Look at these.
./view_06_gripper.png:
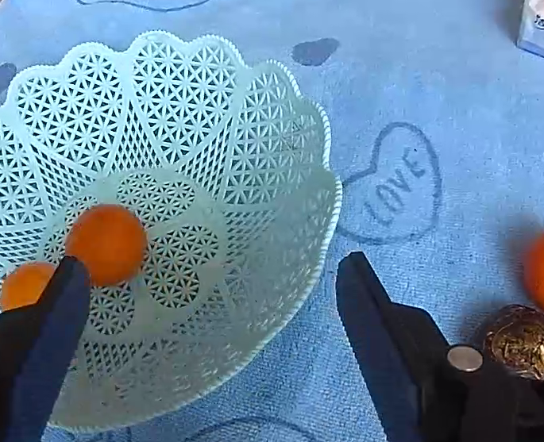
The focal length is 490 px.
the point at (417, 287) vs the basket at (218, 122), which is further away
Between the point at (417, 287) and the basket at (218, 122), the object deeper in the scene is the basket at (218, 122).
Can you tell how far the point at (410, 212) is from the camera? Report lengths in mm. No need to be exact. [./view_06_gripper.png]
The z-distance from the camera to the point at (410, 212) is 241mm.
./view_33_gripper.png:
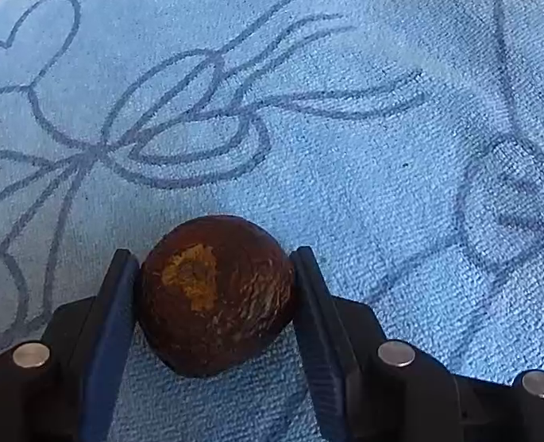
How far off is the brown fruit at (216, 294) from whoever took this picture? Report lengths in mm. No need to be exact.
The z-distance from the camera to the brown fruit at (216, 294) is 107mm.
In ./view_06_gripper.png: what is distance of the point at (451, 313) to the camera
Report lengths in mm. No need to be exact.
Measured from the camera, the point at (451, 313) is 206mm away.
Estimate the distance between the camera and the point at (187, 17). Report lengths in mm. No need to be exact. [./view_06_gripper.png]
The depth of the point at (187, 17) is 364mm.
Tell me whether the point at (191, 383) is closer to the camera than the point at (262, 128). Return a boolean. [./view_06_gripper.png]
True
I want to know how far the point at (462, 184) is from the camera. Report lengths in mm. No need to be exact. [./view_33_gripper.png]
The point at (462, 184) has a depth from the camera of 140mm.
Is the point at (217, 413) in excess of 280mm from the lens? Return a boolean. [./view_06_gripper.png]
False
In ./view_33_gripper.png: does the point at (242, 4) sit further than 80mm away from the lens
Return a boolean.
True
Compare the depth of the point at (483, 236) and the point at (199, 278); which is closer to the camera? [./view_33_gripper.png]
Comparing the point at (483, 236) with the point at (199, 278), the nearer to the camera is the point at (199, 278).
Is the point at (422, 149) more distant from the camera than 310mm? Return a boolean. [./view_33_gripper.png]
False
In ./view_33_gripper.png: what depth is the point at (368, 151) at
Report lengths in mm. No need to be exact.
As far as I can tell, the point at (368, 151) is 151mm from the camera.
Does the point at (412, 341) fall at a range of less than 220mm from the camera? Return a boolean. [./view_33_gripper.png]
True
